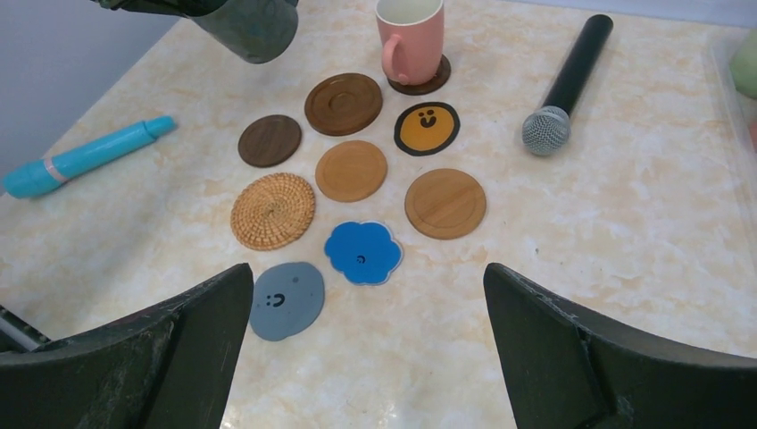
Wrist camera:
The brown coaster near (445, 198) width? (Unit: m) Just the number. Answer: 0.089
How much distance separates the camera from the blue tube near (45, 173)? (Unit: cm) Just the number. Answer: 52.7
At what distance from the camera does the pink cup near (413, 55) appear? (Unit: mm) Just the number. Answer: 475
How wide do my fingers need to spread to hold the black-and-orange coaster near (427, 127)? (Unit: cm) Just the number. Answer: 8.2
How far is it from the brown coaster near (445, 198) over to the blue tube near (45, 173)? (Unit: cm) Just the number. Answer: 54.4
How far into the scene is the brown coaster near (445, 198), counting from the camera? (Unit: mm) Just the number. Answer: 437
